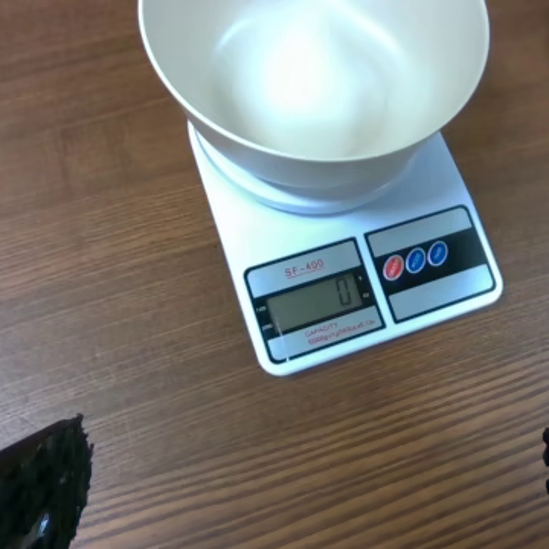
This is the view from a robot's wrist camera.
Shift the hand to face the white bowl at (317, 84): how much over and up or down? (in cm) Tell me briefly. You'd go 0.7 centimetres to the left and 4.5 centimetres up.
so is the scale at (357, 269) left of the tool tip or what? No.
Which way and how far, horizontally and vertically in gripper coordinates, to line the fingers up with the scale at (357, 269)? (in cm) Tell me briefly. You'd move 1.6 centimetres to the right and 5.0 centimetres down.
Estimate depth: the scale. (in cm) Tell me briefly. 28.5 centimetres from the camera.
